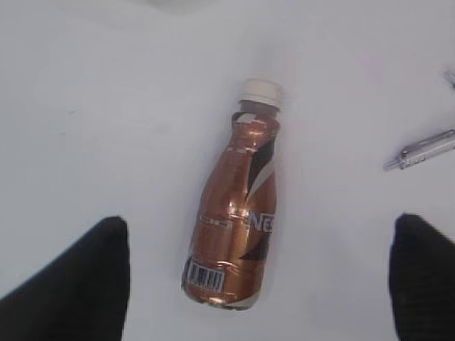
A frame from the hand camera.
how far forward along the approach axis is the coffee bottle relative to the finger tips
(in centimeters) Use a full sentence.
To be level with the coffee bottle, the gripper must still advance 20.7cm.
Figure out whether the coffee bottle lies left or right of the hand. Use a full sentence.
Measured against the claw, the coffee bottle lies left.
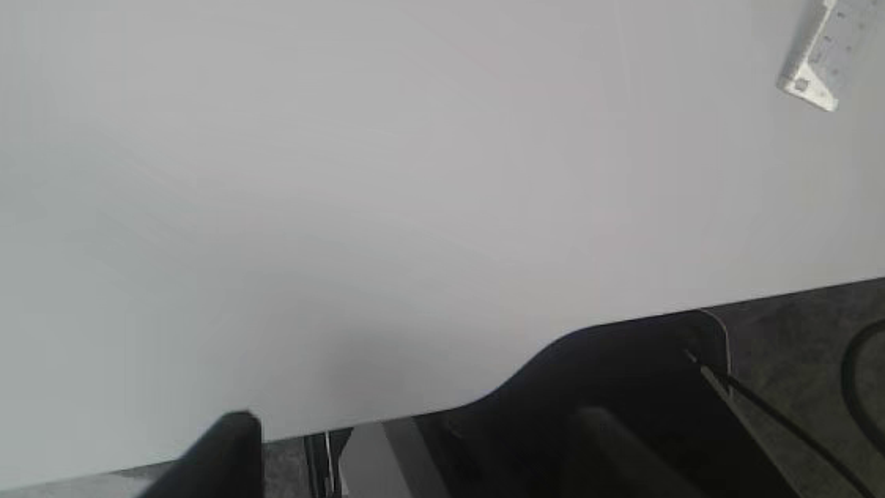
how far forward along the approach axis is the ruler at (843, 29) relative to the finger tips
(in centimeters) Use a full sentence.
To be level with the ruler at (843, 29), the gripper must still advance 24.2cm.
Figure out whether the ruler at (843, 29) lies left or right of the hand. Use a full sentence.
Measured against the claw, the ruler at (843, 29) lies right.
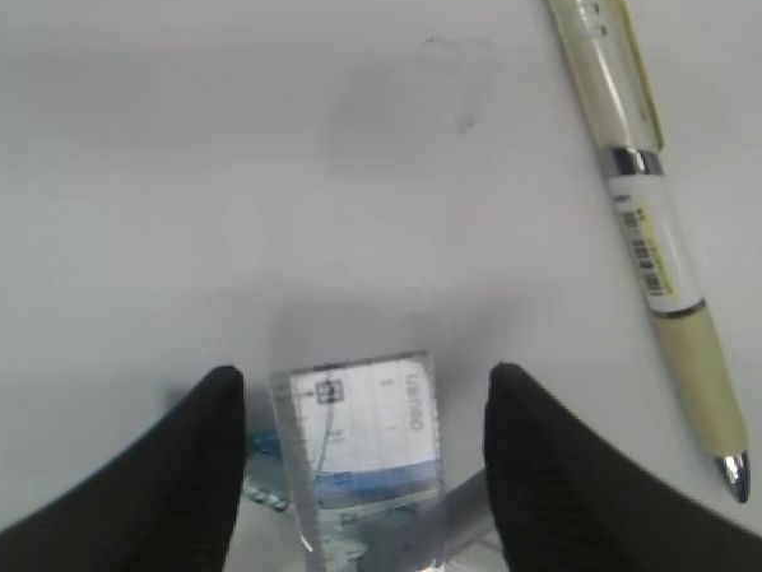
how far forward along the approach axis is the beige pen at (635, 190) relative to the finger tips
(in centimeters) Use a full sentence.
To be level with the beige pen at (635, 190), the gripper must still advance 3.1cm.
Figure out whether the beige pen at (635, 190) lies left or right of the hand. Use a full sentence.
Measured against the claw, the beige pen at (635, 190) lies right.
